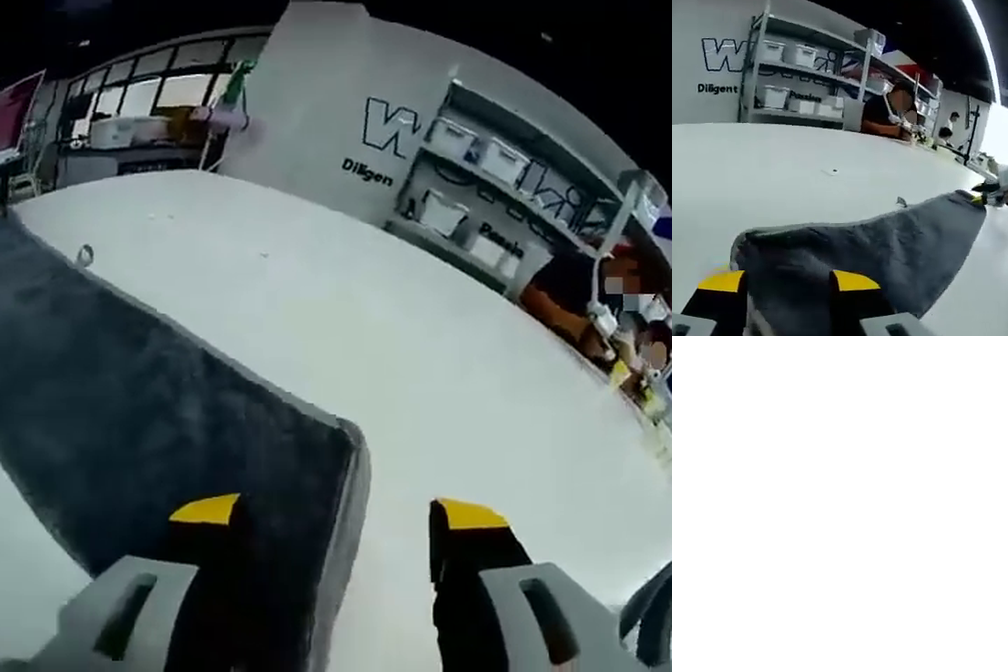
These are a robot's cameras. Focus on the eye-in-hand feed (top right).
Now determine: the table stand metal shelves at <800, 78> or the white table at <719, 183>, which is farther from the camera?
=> table stand metal shelves
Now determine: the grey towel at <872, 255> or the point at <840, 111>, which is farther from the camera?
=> point at <840, 111>
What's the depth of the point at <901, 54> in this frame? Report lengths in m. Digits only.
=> 3.907
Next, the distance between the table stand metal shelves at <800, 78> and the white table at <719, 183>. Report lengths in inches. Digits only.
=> 107.1
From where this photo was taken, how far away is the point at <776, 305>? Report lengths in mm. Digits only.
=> 126
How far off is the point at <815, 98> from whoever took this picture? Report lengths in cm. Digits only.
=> 292.6
